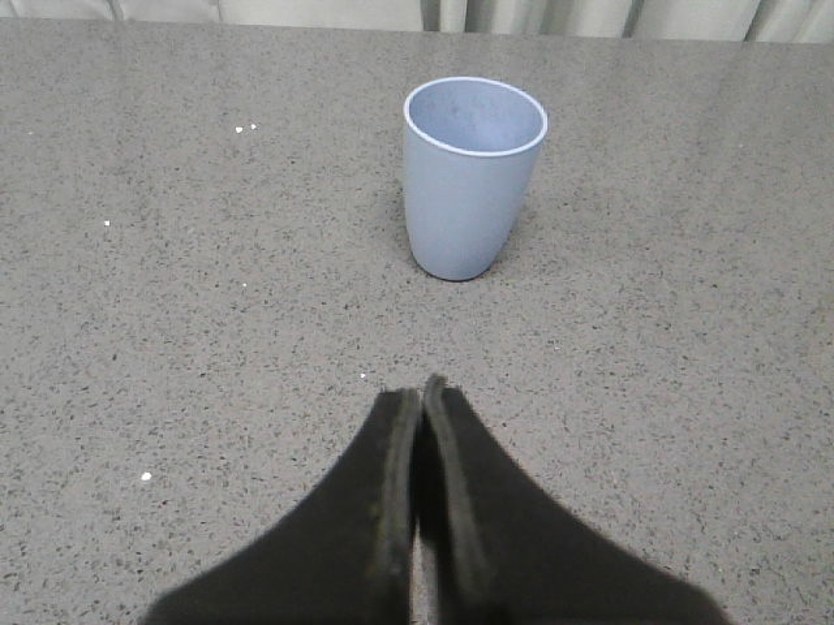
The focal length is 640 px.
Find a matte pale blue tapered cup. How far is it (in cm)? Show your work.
Pixel: (476, 130)
Endpoints: (475, 77), (475, 276)
Apparent size = 276 - 77 = 199 px
Actual size: about 11.9 cm
Depth = focal length * actual size / apparent size = 640 * 11.9 / 199 = 38.3 cm
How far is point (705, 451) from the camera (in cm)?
33.5
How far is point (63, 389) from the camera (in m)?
0.327
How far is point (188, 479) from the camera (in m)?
0.300
